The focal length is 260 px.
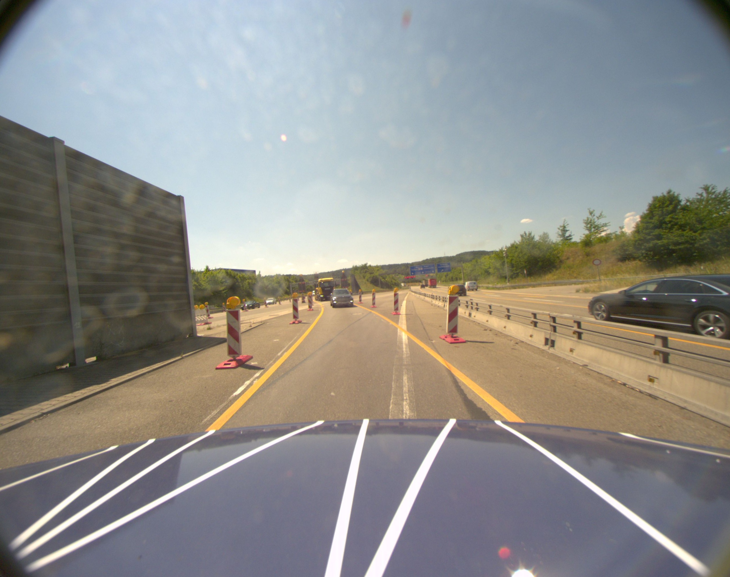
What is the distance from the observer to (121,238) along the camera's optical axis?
26.3 ft

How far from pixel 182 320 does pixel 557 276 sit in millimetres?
52874

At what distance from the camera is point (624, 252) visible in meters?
38.9

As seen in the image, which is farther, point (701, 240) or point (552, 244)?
point (552, 244)

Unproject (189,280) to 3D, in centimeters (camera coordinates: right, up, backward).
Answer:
(-729, 45, -1055)

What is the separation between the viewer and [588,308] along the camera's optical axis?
1310 cm

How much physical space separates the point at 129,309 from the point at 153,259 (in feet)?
6.51

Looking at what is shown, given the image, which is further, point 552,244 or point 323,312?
point 552,244

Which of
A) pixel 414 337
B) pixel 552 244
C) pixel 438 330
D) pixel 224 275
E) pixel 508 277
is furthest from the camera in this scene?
pixel 224 275

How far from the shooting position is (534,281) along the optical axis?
4456 centimetres

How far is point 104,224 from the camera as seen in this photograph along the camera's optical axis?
755 centimetres

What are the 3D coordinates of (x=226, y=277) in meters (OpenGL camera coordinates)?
(-42.81, 4.31, -78.35)

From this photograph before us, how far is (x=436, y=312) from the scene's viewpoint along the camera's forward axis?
15.0 m

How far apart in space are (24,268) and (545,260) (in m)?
60.0

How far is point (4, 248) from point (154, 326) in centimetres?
397

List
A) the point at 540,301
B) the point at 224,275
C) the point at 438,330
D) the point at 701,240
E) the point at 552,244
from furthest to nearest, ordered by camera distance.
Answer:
1. the point at 224,275
2. the point at 552,244
3. the point at 701,240
4. the point at 540,301
5. the point at 438,330

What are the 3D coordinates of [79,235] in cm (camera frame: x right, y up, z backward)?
(-768, 150, -685)

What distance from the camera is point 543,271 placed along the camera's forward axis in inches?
1910

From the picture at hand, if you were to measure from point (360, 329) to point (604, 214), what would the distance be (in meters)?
64.6

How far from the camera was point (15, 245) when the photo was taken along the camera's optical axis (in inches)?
222

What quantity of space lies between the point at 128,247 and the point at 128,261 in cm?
47

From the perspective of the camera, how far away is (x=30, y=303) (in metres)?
5.81

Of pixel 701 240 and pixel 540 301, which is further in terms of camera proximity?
pixel 701 240
